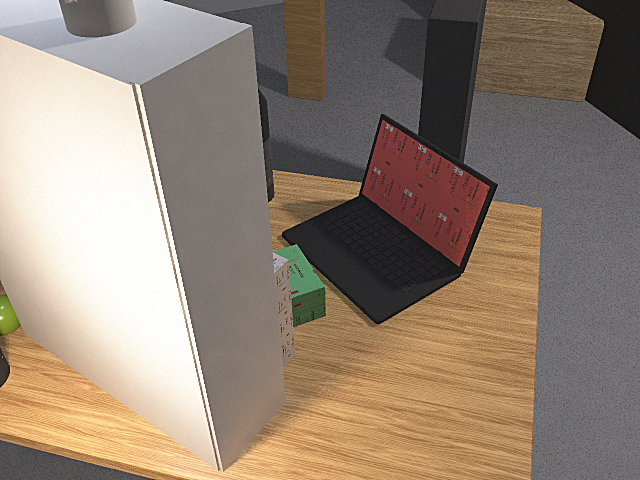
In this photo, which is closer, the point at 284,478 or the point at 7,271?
the point at 284,478

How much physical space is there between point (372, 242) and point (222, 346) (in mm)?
567

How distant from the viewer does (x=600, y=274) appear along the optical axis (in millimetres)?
2395

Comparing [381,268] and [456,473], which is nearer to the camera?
[456,473]

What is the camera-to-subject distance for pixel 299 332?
119.9 cm

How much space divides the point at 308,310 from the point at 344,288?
0.10m

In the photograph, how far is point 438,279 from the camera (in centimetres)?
127.6

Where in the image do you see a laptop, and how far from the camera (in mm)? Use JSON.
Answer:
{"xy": [399, 225], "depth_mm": 1399}

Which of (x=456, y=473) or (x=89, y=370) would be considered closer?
(x=456, y=473)

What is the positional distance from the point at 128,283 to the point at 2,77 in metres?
0.27

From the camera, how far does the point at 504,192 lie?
2775 mm

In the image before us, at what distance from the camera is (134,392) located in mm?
1025

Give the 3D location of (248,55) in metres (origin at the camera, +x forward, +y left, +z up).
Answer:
(0.688, 0.073, 0.189)

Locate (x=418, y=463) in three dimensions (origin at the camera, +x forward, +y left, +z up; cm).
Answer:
(99.8, -14.7, -33.3)

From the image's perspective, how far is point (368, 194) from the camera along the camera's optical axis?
1.46 meters

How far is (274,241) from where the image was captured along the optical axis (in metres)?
1.39

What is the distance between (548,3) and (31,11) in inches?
119.89

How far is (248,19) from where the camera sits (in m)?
4.19
